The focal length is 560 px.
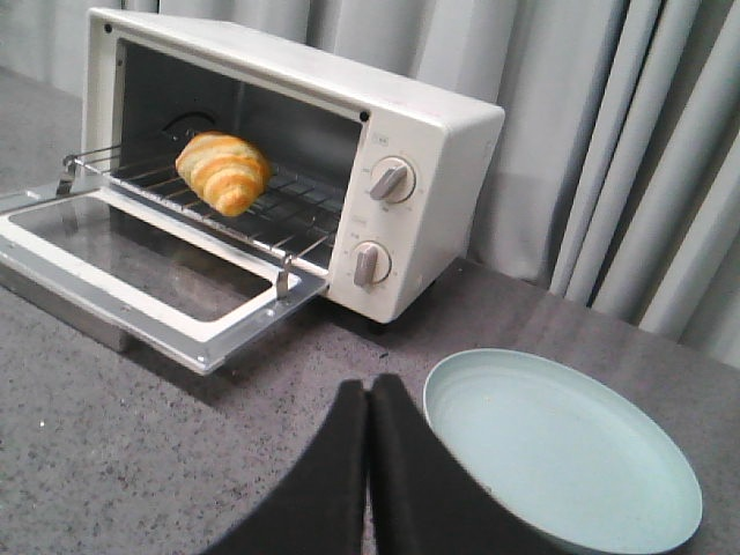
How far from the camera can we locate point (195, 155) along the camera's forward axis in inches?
20.42

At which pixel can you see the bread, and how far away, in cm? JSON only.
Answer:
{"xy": [226, 170], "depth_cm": 50.3}

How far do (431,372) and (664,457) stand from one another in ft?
0.605

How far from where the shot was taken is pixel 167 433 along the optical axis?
0.354m

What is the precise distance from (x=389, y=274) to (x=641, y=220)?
0.354 metres

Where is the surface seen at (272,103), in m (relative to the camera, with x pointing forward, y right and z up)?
(0.695, -0.125, 0.198)

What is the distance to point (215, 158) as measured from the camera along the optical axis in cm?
51.1

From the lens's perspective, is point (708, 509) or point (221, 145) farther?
point (221, 145)

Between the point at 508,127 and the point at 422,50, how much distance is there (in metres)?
0.148

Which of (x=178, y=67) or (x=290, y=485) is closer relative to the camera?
(x=290, y=485)

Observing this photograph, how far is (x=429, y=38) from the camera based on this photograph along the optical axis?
70.5 cm

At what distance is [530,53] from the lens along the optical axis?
68.1 cm

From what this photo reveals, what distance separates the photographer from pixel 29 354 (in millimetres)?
386

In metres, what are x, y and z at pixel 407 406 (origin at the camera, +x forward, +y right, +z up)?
(0.098, 0.006, -0.024)

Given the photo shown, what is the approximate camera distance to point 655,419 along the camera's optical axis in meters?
0.508

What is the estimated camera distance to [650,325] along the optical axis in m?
0.683

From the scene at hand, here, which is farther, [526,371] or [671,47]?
[671,47]

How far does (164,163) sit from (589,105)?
0.485 metres
